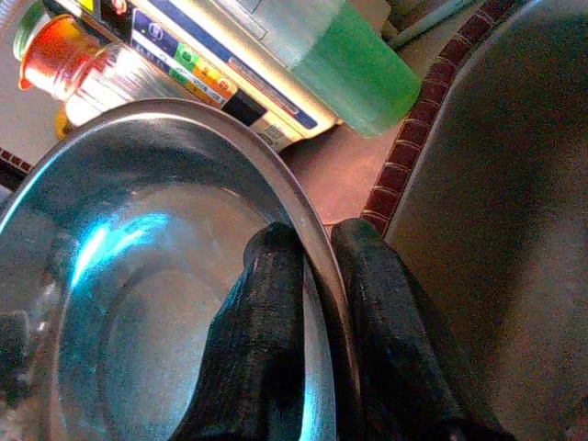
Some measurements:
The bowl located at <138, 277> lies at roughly 16.2 centimeters from the camera.
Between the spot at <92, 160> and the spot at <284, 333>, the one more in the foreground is the spot at <284, 333>.
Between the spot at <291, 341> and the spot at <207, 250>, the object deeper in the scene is the spot at <207, 250>.
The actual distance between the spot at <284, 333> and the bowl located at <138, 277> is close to 12.1 centimeters.
